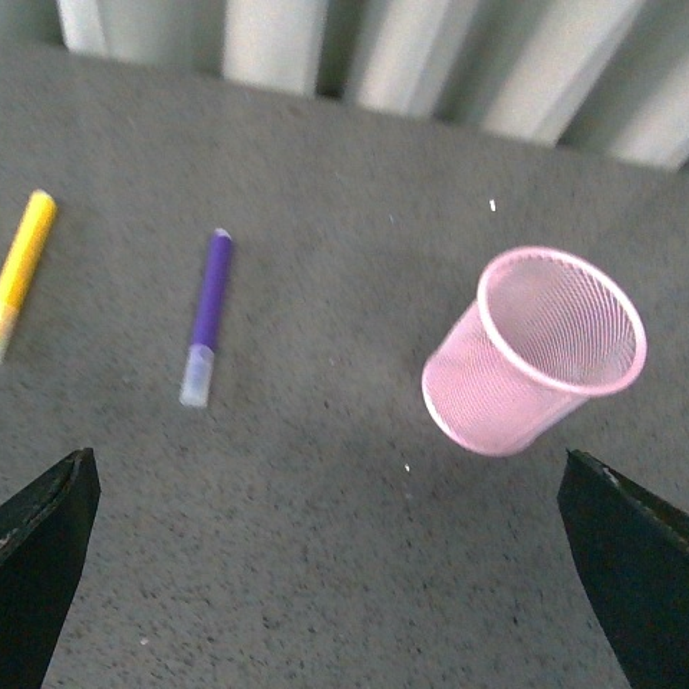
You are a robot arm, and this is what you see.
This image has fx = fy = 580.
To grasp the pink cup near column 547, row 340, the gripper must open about 8 centimetres.
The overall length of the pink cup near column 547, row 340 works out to 12 centimetres.
